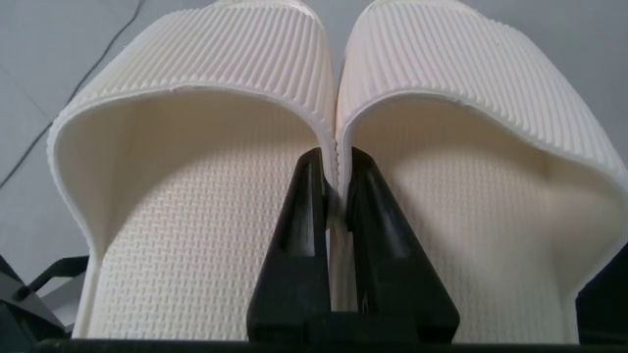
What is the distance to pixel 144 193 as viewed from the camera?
0.489ft

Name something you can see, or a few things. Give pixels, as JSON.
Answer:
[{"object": "white slippers", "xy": [195, 197]}]

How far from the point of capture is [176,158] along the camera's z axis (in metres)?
0.16
